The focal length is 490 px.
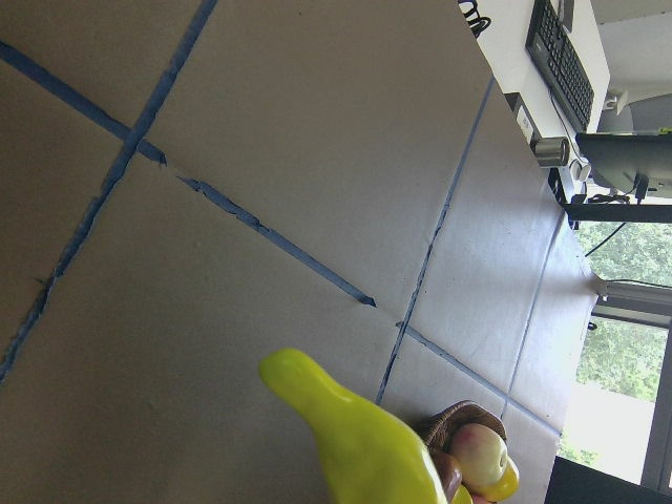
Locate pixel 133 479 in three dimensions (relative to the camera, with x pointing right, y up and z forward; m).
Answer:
(-0.150, -0.166, 0.361)

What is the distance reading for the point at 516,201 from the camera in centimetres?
82.7

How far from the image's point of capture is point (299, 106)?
0.444 metres

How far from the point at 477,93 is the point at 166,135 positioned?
0.485 metres

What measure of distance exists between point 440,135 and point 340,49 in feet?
0.673

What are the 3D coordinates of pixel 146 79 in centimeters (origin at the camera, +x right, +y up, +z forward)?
(-13.1, 12.1, 33.8)

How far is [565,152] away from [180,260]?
818 millimetres

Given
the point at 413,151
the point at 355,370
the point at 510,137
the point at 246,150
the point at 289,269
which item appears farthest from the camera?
the point at 510,137

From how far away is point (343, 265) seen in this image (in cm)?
51.3

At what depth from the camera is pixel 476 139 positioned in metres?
0.699

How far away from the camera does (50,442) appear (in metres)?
0.315

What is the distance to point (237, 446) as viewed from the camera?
0.432 meters

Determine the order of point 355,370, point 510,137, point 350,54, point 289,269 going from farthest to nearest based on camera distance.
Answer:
point 510,137, point 355,370, point 350,54, point 289,269

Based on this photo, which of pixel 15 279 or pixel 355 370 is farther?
pixel 355 370

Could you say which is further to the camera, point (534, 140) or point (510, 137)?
point (534, 140)

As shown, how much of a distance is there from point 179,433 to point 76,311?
0.132 meters

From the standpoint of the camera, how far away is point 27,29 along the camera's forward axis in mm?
282

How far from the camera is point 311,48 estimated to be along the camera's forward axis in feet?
1.469

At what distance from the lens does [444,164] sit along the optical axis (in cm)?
64.2

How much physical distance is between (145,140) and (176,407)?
0.670 feet

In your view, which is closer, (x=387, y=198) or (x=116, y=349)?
(x=116, y=349)

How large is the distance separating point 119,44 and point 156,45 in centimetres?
2.7

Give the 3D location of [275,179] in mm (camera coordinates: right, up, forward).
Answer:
(-54, 67, 432)
